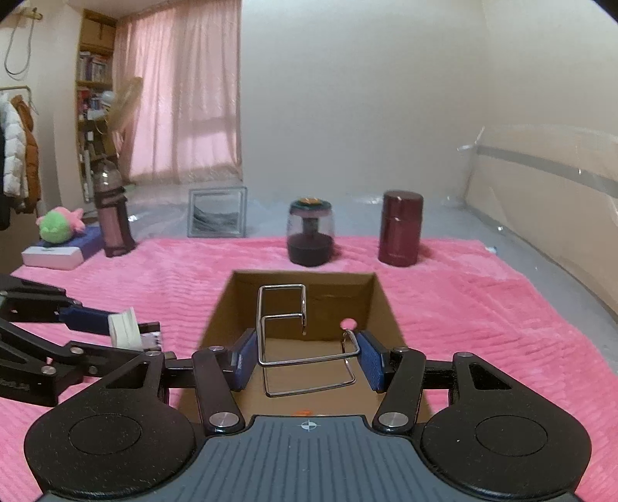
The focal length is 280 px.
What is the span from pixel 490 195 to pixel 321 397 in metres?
1.302

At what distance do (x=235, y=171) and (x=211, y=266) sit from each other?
1645 mm

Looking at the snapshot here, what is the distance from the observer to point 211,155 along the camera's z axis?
2.112m

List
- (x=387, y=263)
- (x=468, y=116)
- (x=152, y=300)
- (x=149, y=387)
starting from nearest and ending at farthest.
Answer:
(x=149, y=387)
(x=152, y=300)
(x=387, y=263)
(x=468, y=116)

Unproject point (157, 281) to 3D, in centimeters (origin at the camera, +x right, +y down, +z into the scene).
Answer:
(-36.5, 3.3, 65.7)

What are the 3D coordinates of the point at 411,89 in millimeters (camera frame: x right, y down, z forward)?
(544, -910, 1204)

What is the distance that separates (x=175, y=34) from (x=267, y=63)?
1361 mm

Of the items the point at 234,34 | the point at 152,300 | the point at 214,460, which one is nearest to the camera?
the point at 214,460

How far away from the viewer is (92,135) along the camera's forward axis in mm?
1495

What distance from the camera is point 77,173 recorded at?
1665 millimetres

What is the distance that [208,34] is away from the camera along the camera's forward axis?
166.6 centimetres

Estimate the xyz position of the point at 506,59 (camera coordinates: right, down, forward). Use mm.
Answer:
(1002, -1036, 892)

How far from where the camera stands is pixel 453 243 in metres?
0.850

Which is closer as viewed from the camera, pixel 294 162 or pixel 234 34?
pixel 294 162

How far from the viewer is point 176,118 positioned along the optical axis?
77.83 inches

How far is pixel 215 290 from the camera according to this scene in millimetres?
619

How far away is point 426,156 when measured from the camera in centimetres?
134.7

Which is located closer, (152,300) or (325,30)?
(152,300)

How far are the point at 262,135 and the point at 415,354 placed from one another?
145.7cm

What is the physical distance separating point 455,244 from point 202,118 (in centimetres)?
204.8

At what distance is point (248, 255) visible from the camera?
30.66 inches

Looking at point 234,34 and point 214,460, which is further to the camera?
point 234,34

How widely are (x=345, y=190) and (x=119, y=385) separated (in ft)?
4.821
